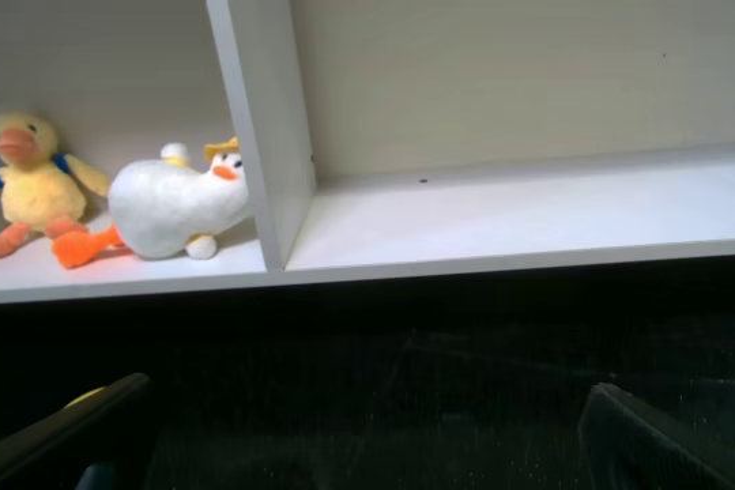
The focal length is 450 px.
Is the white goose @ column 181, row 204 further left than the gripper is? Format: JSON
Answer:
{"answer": true}
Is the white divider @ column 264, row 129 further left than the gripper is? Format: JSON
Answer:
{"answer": true}
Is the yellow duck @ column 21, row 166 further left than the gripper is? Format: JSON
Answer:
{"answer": true}
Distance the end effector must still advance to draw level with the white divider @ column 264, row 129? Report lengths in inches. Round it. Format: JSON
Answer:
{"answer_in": 9}
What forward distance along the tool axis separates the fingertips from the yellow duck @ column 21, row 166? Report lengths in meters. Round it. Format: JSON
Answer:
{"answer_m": 0.30}
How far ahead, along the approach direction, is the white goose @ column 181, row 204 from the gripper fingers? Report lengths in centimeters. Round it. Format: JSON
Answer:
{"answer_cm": 22}
